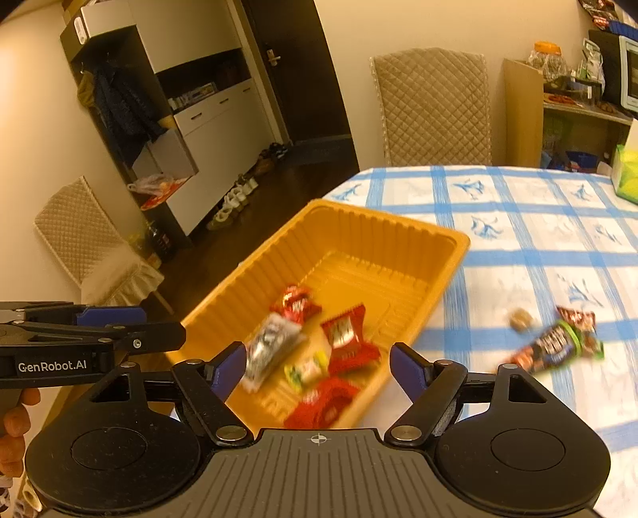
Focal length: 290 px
Give the range difference of pixel <256, 201> relative to pixel <152, 114>. (Unit: m)
0.7 m
Can you tell how far pixel <540, 232> is from the camera in m?
0.3 m
How far does the camera sit from pixel <245, 341> in m?
0.3 m
What is the distance between the camera and pixel <98, 187> in m?
1.5 m
what depth is pixel <339, 134> at
(Unit: m)
2.8 m
Length of the straight line joining pixel <98, 187> and pixel <245, 341> in m?
1.9 m
